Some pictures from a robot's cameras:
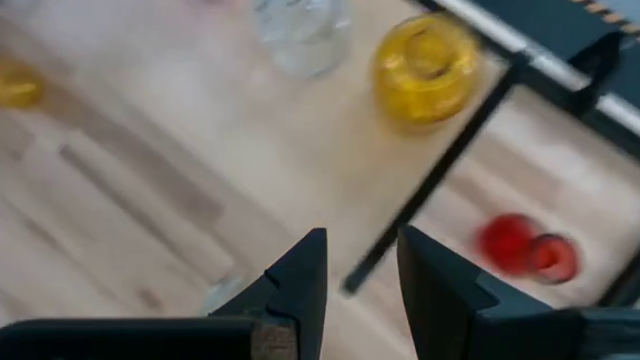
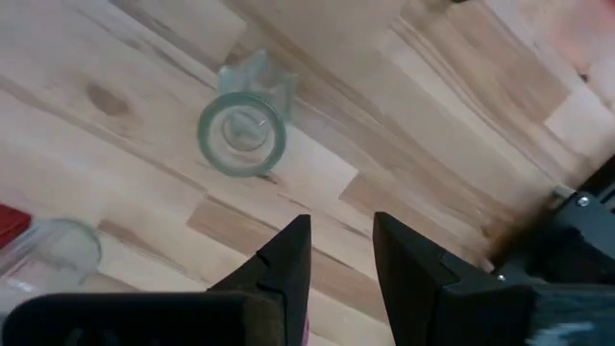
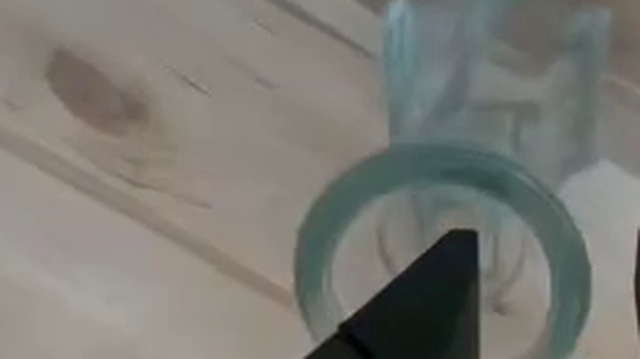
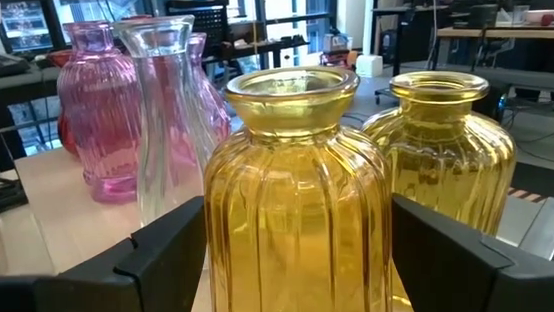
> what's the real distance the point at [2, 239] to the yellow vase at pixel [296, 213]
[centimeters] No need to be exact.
It comes to 54 centimeters.
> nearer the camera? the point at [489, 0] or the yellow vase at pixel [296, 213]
The yellow vase at pixel [296, 213] is closer to the camera.
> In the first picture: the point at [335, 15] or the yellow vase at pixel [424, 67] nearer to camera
Going with the yellow vase at pixel [424, 67].
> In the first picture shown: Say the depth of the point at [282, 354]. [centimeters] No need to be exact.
It's about 5 centimeters away.
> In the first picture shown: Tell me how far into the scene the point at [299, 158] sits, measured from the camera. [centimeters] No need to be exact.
Its depth is about 28 centimeters.
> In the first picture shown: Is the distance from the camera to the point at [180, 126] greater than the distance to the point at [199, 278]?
no
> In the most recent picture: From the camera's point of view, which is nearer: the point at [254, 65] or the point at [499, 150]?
Should be the point at [499, 150].
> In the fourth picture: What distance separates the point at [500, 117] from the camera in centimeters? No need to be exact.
Close to 235 centimeters.
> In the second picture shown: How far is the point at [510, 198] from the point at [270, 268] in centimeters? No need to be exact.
Around 32 centimeters.
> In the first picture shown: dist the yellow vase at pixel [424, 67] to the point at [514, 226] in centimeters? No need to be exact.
approx 24 centimeters
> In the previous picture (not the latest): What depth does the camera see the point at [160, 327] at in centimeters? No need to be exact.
It's 27 centimeters away.
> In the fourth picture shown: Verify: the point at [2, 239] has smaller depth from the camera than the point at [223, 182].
no
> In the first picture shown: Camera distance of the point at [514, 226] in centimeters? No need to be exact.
Roughly 36 centimeters from the viewpoint.
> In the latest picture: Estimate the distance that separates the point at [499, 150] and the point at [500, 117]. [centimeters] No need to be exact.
roughly 270 centimeters
